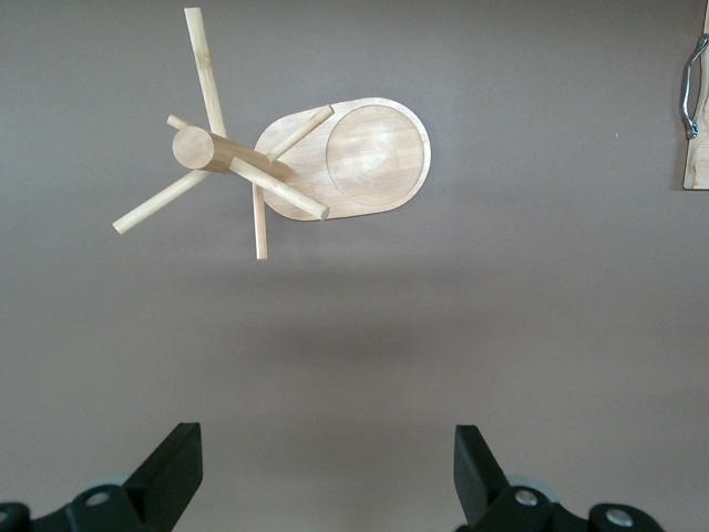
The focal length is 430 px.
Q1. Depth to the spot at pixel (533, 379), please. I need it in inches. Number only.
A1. 22.7

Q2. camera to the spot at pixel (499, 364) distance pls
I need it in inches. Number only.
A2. 22.5

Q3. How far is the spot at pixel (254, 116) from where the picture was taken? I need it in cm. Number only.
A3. 51.3

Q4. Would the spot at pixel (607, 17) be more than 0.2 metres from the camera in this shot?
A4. Yes

